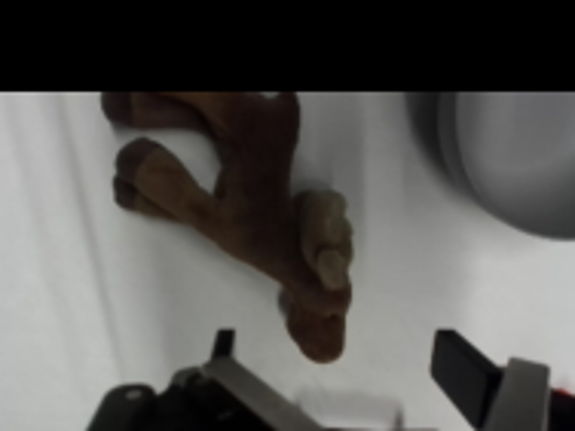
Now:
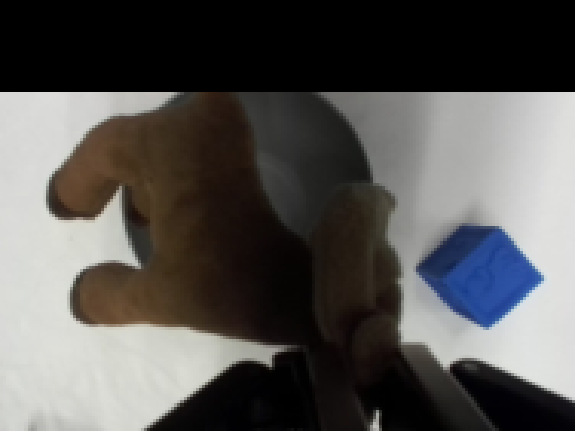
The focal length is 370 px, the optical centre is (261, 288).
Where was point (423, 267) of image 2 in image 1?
out of view
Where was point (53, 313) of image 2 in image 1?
hidden
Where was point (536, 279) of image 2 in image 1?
out of view
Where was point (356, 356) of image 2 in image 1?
on the gripper
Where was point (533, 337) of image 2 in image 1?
out of view
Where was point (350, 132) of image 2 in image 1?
out of view
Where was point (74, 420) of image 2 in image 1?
[339, 388]
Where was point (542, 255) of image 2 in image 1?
out of view
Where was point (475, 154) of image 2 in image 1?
out of view
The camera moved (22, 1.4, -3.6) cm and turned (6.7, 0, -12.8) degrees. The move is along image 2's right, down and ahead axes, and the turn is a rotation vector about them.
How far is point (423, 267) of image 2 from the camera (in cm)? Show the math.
Match in image 1: out of view, so can't triangulate
Estimated depth ≈ 31.8 cm
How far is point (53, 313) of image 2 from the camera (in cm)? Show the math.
Match in image 1: hidden, so can't triangulate
Estimated depth ≈ 33.4 cm
